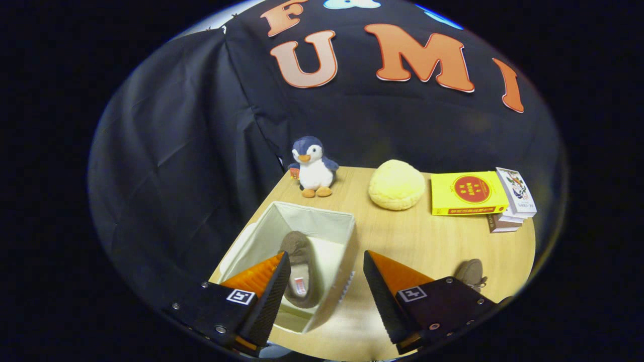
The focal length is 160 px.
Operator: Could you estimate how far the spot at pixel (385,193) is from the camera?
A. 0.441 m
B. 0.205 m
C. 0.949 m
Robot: A
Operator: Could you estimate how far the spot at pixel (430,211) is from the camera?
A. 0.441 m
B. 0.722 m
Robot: A
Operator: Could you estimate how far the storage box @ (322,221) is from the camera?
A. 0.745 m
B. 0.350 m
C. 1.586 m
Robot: B
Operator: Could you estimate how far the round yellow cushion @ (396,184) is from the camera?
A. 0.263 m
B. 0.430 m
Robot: B
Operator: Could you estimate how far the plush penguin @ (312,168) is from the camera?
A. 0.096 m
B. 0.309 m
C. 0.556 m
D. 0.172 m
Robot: C
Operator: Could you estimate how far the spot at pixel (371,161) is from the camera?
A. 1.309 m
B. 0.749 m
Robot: B
